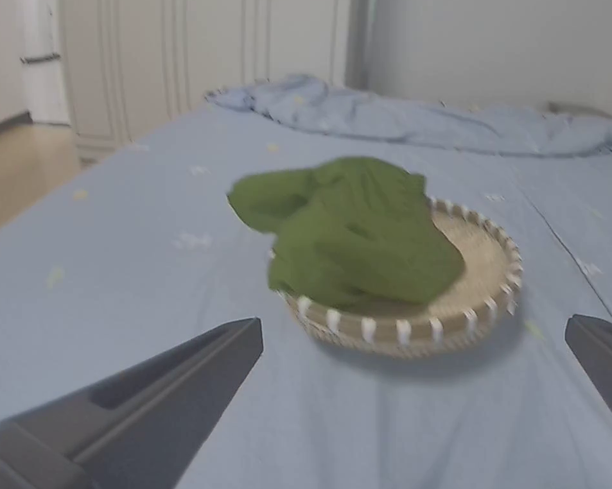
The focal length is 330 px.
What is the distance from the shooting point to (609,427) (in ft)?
0.719

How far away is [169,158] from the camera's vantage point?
74.2 cm

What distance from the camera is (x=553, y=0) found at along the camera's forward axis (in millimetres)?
1134

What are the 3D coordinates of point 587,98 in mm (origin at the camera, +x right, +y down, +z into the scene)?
(1688, -840, 1396)

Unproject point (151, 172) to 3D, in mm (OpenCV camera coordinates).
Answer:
(-327, -135, 688)

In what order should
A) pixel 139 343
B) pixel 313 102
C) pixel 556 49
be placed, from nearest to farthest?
1. pixel 139 343
2. pixel 313 102
3. pixel 556 49

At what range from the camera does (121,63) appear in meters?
1.451

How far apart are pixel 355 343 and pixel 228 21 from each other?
4.701ft

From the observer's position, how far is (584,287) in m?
0.367

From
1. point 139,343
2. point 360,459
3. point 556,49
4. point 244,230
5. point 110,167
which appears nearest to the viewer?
point 360,459

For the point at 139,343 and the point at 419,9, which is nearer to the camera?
the point at 139,343

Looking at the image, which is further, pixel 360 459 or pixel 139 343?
pixel 139 343

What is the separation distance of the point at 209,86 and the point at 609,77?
2270mm

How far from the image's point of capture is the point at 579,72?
4.347 ft

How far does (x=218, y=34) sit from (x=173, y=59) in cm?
26.4

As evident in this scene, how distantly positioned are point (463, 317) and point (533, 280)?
0.779 feet

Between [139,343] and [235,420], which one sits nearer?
[235,420]

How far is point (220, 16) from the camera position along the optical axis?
122.5 cm

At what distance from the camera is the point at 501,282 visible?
331mm

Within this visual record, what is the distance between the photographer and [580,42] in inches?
48.07

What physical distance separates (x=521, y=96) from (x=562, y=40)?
428 mm

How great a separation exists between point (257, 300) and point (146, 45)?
152.4 centimetres

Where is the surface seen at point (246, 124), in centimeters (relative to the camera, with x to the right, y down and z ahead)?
(-18.0, -33.0, 93.0)
